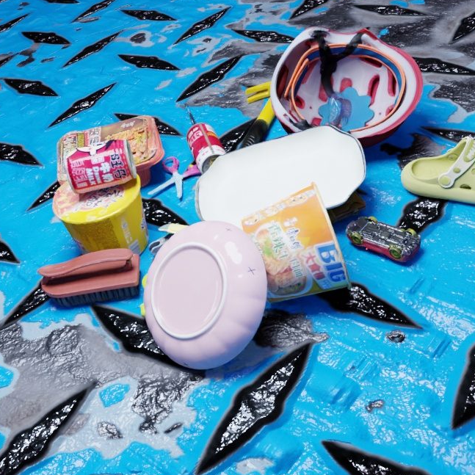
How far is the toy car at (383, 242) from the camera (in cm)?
94.7
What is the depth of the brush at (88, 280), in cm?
97.7
